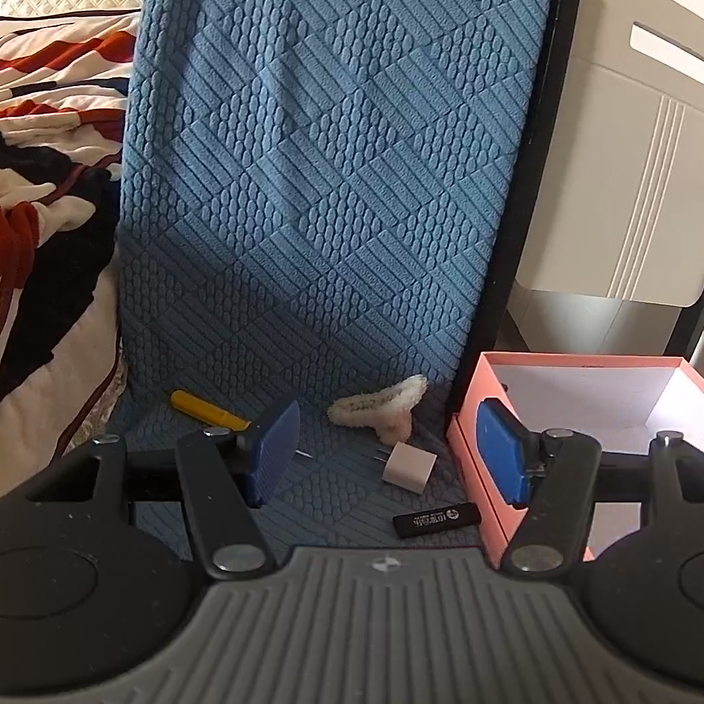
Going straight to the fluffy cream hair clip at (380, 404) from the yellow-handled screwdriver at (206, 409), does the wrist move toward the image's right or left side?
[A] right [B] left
[A]
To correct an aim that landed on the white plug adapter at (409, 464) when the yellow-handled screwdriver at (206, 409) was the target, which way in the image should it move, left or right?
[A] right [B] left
[B]
